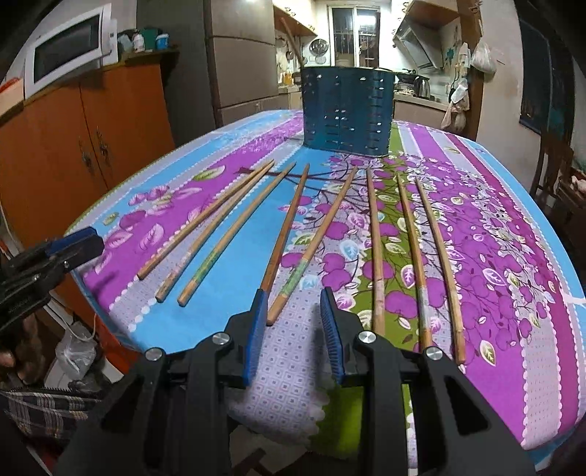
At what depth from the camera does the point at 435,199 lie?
0.742 feet

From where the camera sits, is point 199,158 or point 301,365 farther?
point 199,158

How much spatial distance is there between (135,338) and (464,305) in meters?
0.233

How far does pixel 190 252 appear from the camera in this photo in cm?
17.4

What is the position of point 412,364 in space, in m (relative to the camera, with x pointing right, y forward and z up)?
(0.044, 0.066, -0.046)

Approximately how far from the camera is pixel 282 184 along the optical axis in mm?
259

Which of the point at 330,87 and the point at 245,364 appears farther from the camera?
the point at 330,87

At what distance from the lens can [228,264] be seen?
0.168m

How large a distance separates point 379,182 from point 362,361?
234mm

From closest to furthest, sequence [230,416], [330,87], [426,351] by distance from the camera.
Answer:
[426,351] → [230,416] → [330,87]

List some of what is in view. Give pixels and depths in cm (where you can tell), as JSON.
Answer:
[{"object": "orange wooden cupboard", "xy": [92, 147]}, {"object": "microwave", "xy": [70, 48]}, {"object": "blue perforated utensil holder", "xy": [348, 110], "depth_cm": 28.6}]

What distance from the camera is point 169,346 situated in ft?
0.377

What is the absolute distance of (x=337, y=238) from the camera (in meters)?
0.183

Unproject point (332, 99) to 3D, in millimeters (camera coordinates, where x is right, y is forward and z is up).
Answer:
(57, 284, 214)

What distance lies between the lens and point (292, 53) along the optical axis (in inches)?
94.99

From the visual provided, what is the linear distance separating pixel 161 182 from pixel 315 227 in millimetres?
268

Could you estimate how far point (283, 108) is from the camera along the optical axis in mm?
1594

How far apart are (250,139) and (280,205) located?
0.279 metres
